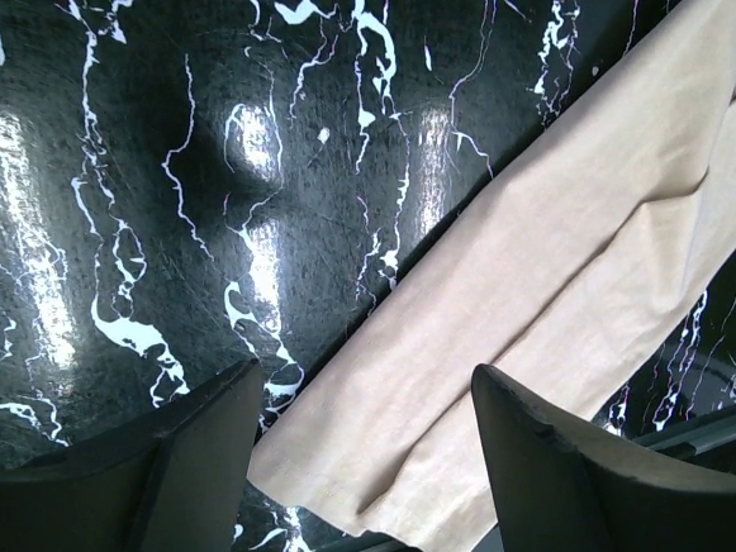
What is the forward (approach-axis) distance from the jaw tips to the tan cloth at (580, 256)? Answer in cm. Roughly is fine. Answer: Something like 14 cm.
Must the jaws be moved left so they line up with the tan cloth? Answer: No.
